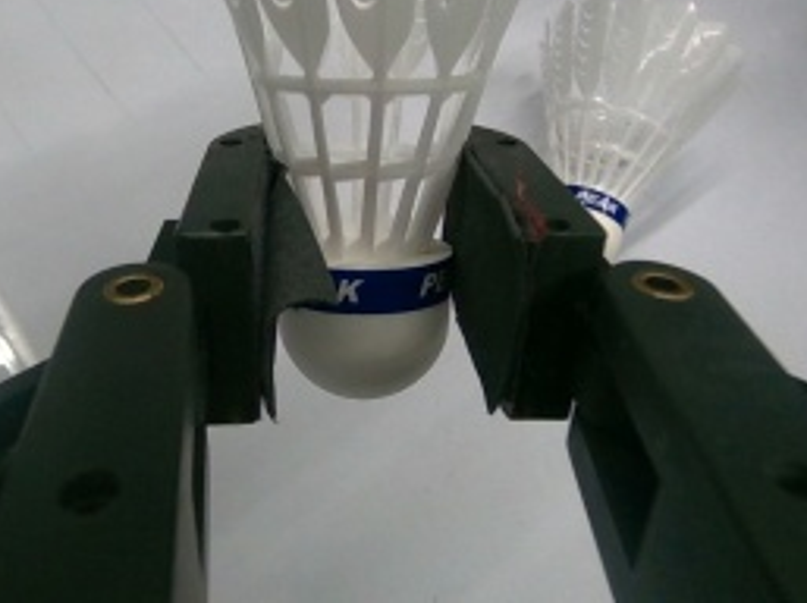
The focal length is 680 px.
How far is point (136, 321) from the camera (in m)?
0.064
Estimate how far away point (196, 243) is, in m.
0.071
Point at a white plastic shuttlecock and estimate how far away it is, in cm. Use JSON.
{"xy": [642, 61], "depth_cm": 19.7}
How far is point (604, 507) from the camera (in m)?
0.069
